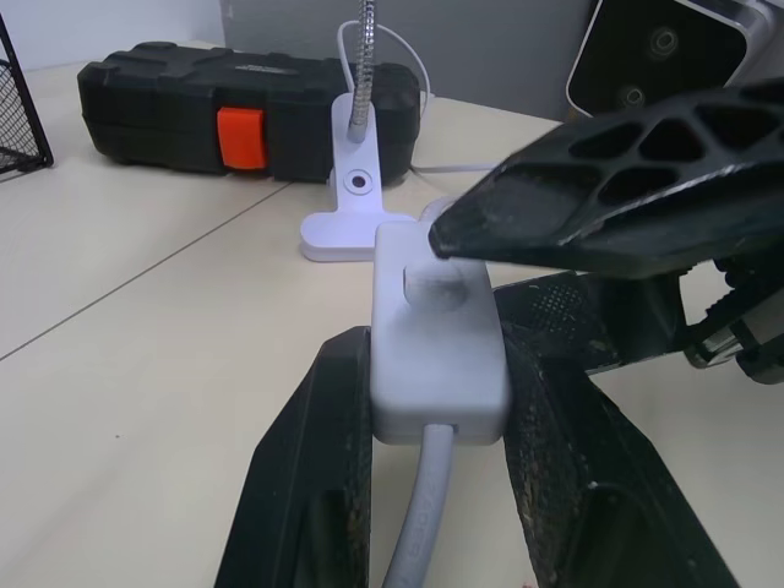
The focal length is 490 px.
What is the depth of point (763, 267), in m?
0.106
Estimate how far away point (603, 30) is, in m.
0.128
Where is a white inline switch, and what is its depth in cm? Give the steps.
Position in the image: (436, 342)
Opposite edges: (371, 333), (501, 333)
Apparent size = 501 - 371 = 130 px
True size ≈ 2.3 cm
Distance from the camera = focal length * true size / apparent size = 490 * 2.3 / 130 = 8.7 cm
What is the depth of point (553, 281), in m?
0.134
